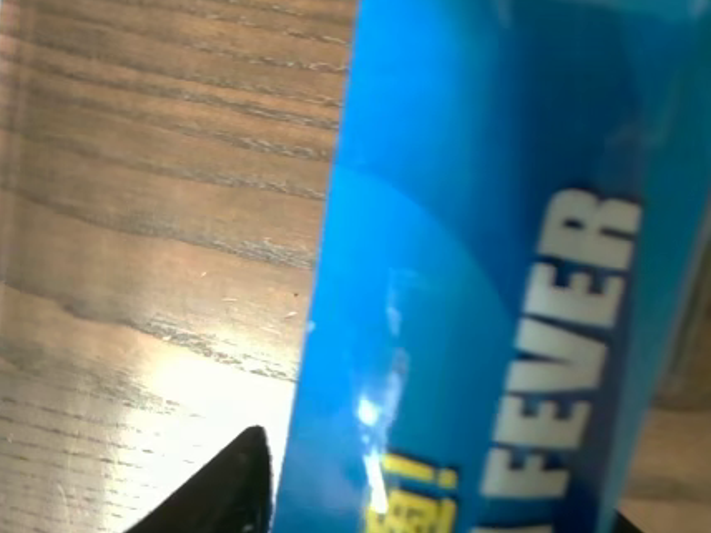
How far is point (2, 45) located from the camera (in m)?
0.147

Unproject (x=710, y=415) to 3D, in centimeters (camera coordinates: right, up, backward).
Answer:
(8.8, -3.7, -12.7)

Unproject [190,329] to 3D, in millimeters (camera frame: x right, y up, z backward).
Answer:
(-44, -17, -147)

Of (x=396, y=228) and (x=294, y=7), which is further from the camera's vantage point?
(x=294, y=7)

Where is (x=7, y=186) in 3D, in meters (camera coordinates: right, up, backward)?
(-0.094, 0.022, -0.151)

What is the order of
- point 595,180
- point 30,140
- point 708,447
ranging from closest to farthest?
point 595,180
point 708,447
point 30,140

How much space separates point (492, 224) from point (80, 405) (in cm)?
14.3

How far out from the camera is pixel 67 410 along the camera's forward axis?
0.510ft

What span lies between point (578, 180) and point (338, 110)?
9.2 centimetres

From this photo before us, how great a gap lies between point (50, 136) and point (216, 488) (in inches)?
4.63

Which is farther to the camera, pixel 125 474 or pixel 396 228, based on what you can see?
pixel 125 474

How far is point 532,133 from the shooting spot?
0.051 m

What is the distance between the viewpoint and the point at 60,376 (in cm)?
15.5

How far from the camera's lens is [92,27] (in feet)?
0.468

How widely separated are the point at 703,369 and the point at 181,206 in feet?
0.453

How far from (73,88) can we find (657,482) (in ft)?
0.596

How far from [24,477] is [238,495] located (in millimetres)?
121

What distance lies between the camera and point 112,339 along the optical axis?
5.94 inches

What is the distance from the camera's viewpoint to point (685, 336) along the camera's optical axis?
126 millimetres

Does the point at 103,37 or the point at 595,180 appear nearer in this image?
the point at 595,180

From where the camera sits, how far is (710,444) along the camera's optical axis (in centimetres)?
12.8

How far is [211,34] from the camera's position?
0.138 m

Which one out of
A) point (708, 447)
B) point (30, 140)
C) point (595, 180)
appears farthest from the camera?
point (30, 140)
